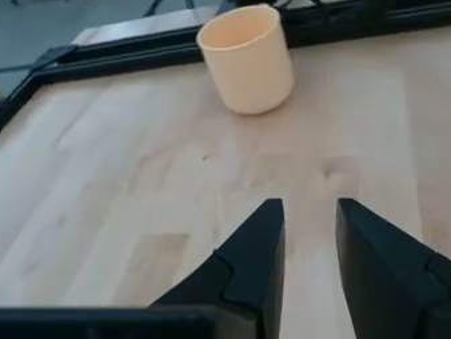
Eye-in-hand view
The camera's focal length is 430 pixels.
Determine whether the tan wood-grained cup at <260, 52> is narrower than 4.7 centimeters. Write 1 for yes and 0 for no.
0
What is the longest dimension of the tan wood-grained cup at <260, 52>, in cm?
11.4
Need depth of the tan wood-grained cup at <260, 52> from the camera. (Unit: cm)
41.9
